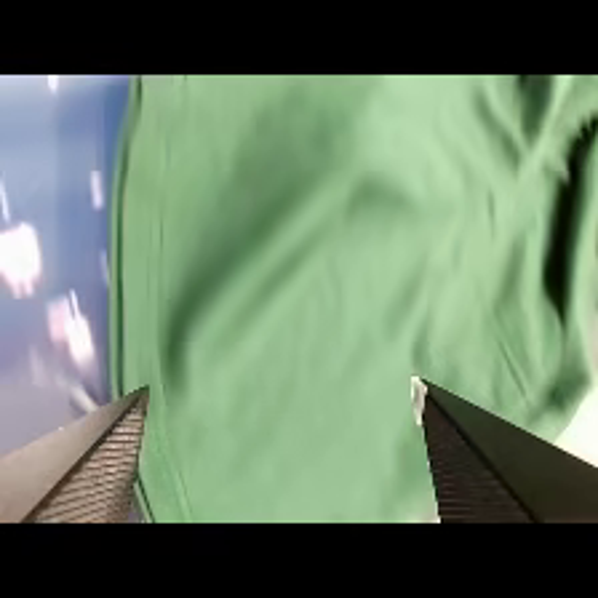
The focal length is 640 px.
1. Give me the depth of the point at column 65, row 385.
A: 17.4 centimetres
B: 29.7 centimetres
B
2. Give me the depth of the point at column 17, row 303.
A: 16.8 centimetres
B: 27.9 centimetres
B
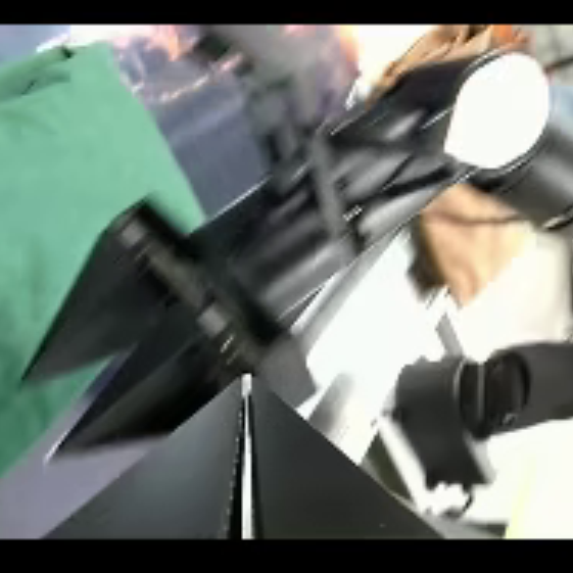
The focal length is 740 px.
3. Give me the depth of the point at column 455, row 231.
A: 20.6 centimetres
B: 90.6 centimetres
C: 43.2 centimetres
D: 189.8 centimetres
B
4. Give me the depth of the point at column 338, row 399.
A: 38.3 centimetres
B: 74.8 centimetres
B
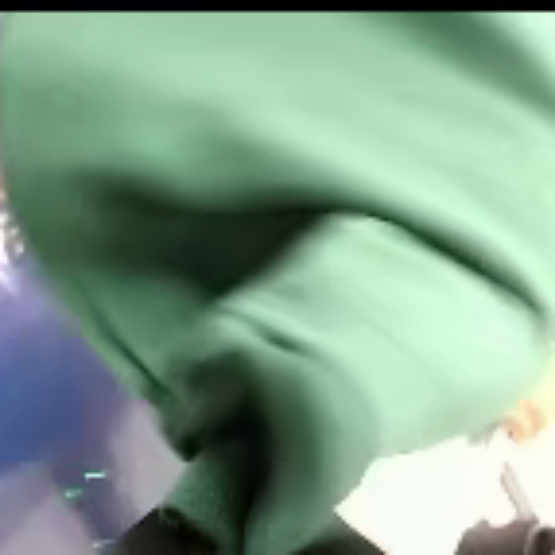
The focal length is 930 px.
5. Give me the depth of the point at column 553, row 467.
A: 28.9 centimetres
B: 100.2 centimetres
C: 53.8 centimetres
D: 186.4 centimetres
B
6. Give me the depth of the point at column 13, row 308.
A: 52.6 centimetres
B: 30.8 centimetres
A
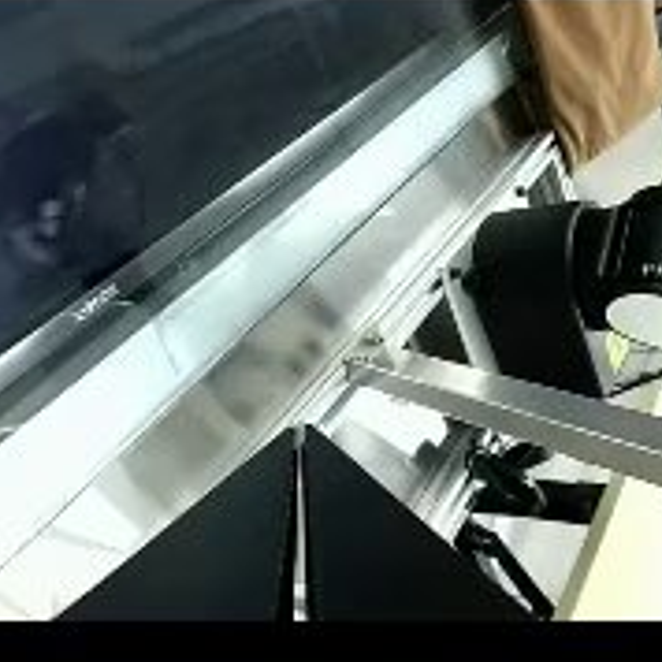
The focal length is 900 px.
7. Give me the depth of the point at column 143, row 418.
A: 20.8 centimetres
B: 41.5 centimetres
B
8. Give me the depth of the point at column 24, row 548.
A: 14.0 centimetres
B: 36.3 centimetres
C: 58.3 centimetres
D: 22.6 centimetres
B
